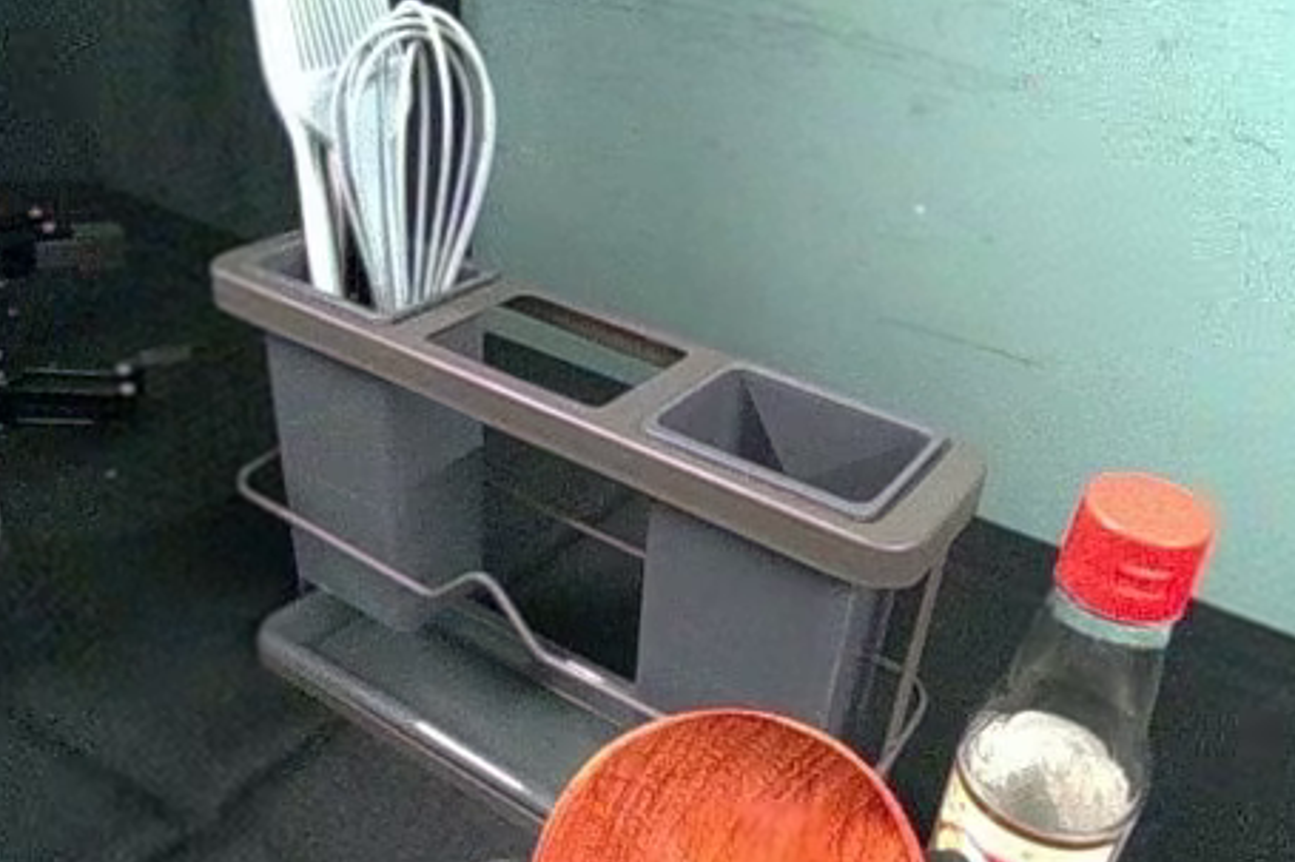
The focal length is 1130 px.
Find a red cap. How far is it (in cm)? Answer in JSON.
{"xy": [1137, 541], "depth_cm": 24.1}
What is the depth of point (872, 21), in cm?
77.0
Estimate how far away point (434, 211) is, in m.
0.343
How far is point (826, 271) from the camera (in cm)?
87.2
